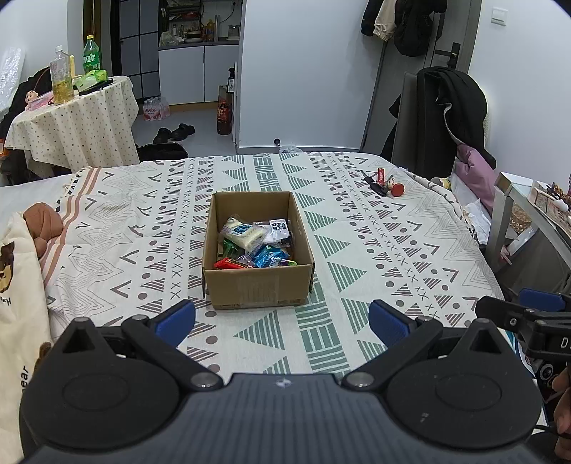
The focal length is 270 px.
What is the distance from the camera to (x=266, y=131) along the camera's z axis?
1.64 meters

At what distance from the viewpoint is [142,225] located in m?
0.53

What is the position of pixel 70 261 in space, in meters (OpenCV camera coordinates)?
(-0.452, 0.047, 0.434)

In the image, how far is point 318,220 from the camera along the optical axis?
0.58 meters

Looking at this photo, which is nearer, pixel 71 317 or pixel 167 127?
pixel 71 317

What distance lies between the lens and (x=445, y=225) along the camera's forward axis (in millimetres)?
581

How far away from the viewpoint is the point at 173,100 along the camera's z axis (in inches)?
90.93

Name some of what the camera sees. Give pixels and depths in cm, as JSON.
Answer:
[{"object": "cardboard box", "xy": [257, 289], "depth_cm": 36.4}]

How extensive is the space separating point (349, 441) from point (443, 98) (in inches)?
41.03

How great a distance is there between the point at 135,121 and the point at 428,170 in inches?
101.51

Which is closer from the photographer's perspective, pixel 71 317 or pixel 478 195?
pixel 71 317

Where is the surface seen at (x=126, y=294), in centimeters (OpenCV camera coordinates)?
(-26.9, 9.5, 39.5)

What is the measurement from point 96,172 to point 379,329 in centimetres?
88.7

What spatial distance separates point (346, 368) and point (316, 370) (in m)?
0.04

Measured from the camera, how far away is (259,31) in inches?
45.89

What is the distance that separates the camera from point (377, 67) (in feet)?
4.65

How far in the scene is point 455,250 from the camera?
52.7 cm

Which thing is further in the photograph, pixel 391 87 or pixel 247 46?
pixel 391 87
